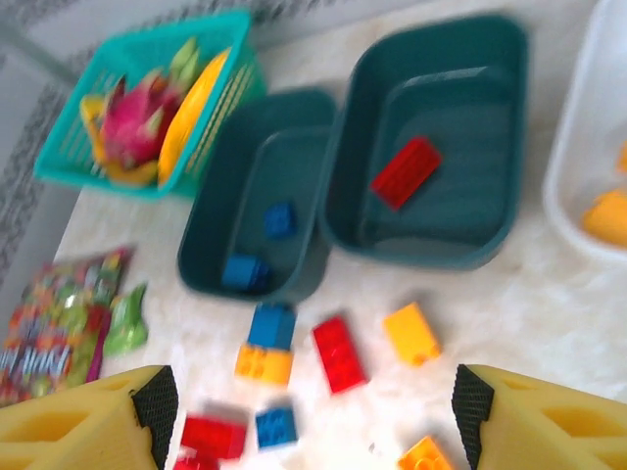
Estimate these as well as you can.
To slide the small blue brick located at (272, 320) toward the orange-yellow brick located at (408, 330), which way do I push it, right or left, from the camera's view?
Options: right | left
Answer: right
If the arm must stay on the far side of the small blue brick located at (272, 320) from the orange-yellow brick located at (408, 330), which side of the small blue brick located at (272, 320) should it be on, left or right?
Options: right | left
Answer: left
